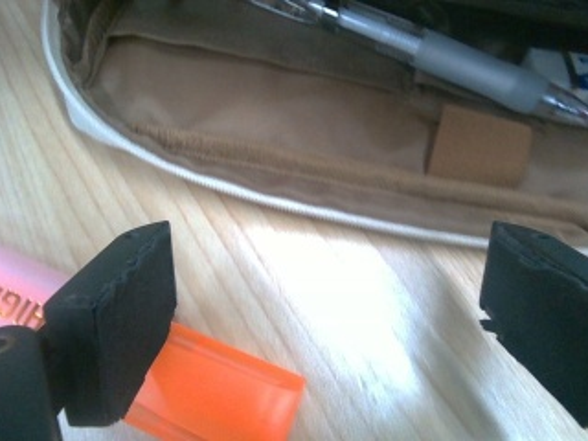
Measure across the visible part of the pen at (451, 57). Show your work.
Actual size ≈ 1.1 cm
Endpoints: (443, 78), (457, 43)
Apparent size = √((457 - 443)² + (78 - 43)²) = 38 px
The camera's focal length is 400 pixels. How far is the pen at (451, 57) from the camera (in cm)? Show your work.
Depth = focal length × actual size / apparent size = 400 × 1.1 / 38 = 11.6 cm
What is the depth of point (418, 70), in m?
0.132
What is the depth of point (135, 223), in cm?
11.9
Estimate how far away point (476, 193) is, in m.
0.113
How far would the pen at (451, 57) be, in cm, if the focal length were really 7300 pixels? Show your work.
Depth = focal length × actual size / apparent size = 7300 × 1.1 / 38 = 211.3 cm
